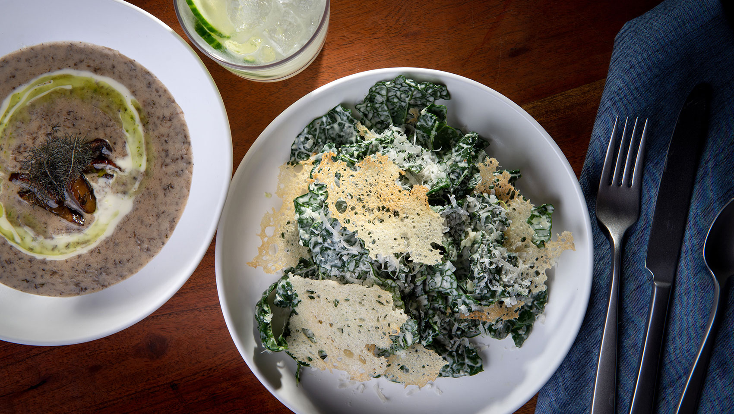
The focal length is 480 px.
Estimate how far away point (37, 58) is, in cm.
32.3
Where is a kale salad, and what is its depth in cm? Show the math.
Location: (399, 243)
Edges: (386, 82), (412, 383)
Size in pixels = √((412 − 386)² + (383 − 82)²) = 302 px
Real size ≈ 17.7 cm
Depth = focal length × real size ÷ size in pixels = 480 × 17.7 ÷ 302 = 28.1 cm
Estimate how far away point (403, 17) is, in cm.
32.1
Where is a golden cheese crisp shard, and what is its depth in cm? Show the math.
Location: (521, 228)
Edges: (486, 160), (545, 290)
Size in pixels = √((545 − 486)² + (290 − 160)²) = 143 px
Real size ≈ 8.2 cm
Depth = focal length × real size ÷ size in pixels = 480 × 8.2 ÷ 143 = 27.5 cm
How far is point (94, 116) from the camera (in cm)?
32.2
